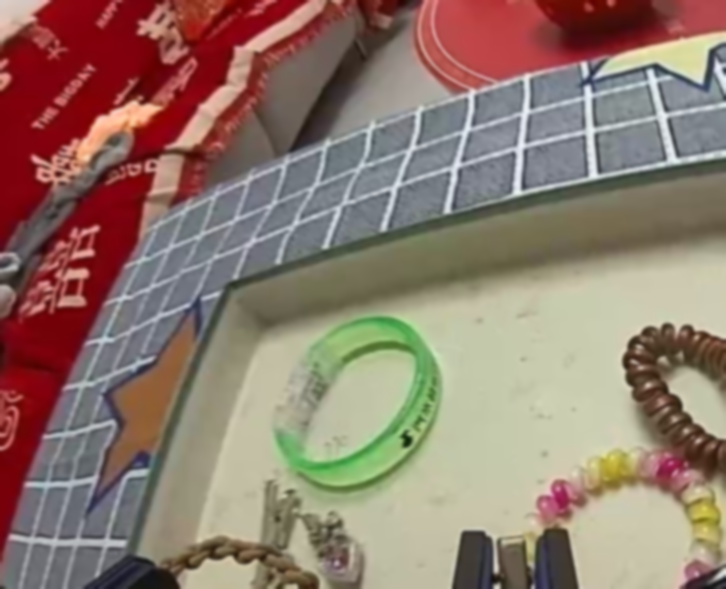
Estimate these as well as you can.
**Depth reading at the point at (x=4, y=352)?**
39 inches

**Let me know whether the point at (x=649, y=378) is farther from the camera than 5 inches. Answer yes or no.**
yes

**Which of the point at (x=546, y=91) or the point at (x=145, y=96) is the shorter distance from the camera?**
the point at (x=546, y=91)

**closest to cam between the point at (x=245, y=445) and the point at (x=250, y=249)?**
the point at (x=245, y=445)

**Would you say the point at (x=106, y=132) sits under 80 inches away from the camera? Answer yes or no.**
yes

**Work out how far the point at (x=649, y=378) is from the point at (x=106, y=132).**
58 inches

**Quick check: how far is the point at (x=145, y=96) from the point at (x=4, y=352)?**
39 inches

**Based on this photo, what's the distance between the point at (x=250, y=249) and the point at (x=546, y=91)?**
9 inches

